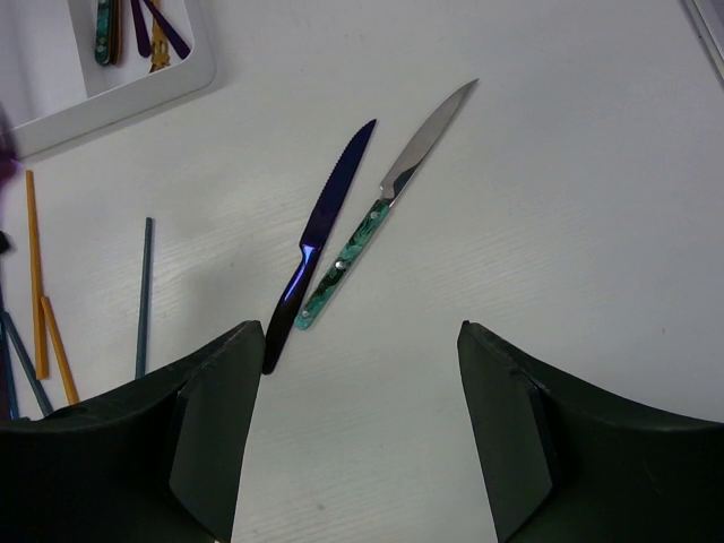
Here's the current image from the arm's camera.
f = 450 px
Suppose you tipped the photo onto its side so its top edge faced right. Which of the blue knife seen at (325, 212) or the orange chopstick seen at (69, 385) would sit nearer the left edge? Answer: The orange chopstick.
Someone named the side of the blue knife seen at (325, 212) that the orange chopstick seen at (69, 385) is on and got it right. Which side did they name, right or left? Answer: Left.
If the image gets a direction arrow showing which way the gripper must move to reach the orange chopstick seen at (69, 385), does it point left or right? Answer: Left.
Suppose the image is a map with north at the bottom. Is the teal-handled knife seen at (433, 127) north of the orange chopstick seen at (69, 385)? Answer: No.
